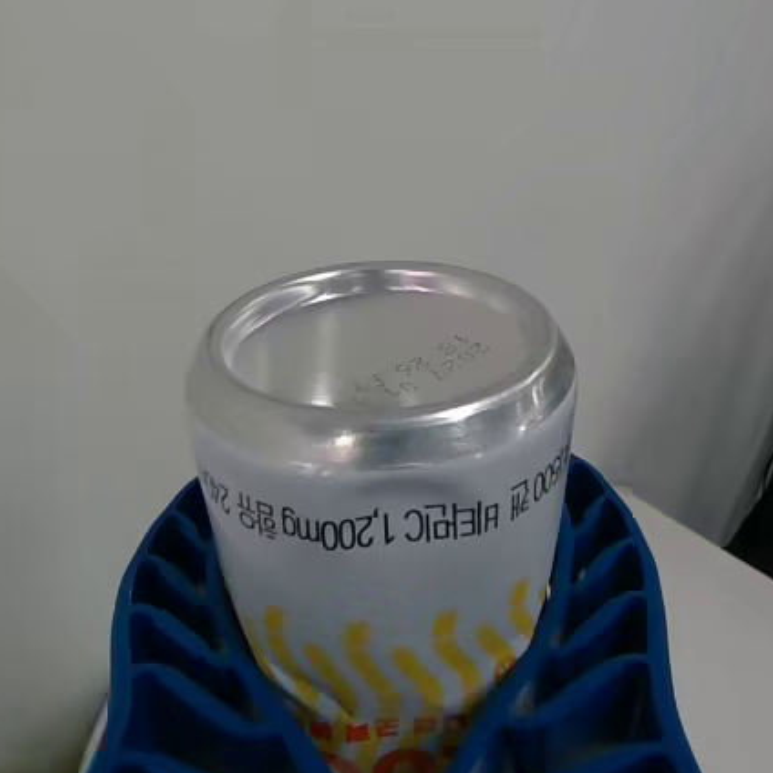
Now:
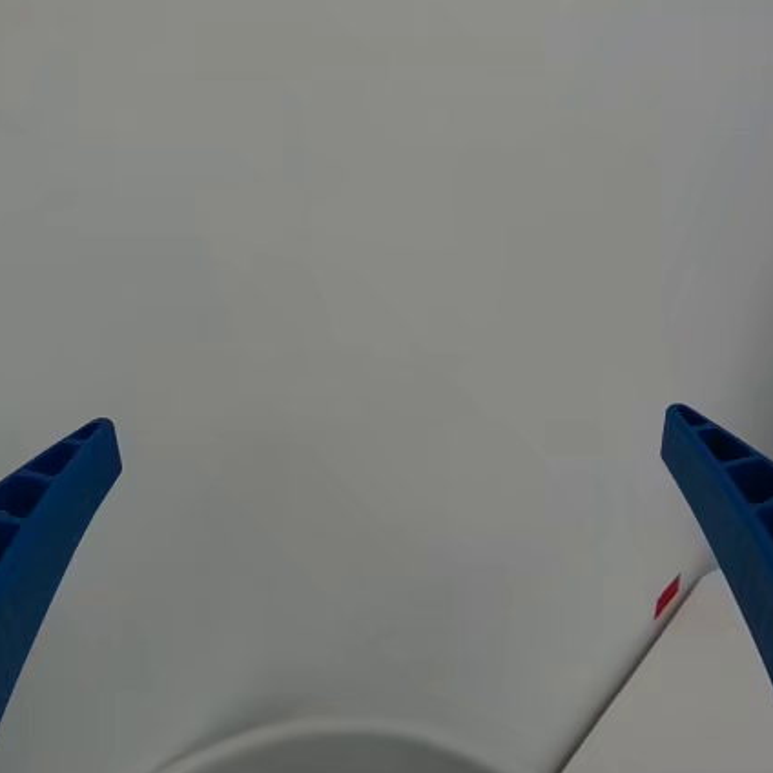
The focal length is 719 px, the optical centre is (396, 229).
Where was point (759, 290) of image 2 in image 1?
[654, 294]
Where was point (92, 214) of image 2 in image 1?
[231, 299]
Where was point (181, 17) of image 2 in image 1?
[288, 191]
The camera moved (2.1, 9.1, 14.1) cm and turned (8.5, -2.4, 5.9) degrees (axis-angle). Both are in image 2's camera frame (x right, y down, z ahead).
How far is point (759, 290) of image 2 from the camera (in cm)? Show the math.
Match in image 1: (654, 294)
Lens distortion: small
Corrected for the turn = (654, 294) rotated by (-8.5, 2.4, -5.9) degrees = (706, 376)
Shift in y = 376 − 290 = 86 px
Pixels from centre = 376 − 229 = 147 px
Depth = (focal length × move down − pixels from centre × move ahead) ÷ shift = (719 × 9.1 − 147 × 14.1) ÷ 86 = (6542.9 − 2072.7) ÷ 86 = 4470.2 ÷ 86 = 52.0 cm
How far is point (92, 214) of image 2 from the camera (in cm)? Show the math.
Match in image 1: (231, 299)
Lens distortion: small
Corrected for the turn = (231, 299) rotated by (-8.5, 2.4, -5.9) degrees = (272, 423)
Shift in y = 423 − 214 = 209 px
Pixels from centre = 423 − 229 = 194 px
Depth = (focal length × move down − pixels from centre × move ahead) ÷ shift = (719 × 9.1 − 194 × 14.1) ÷ 209 = (6542.9 − 2735.4) ÷ 209 = 3807.5 ÷ 209 = 18.2 cm
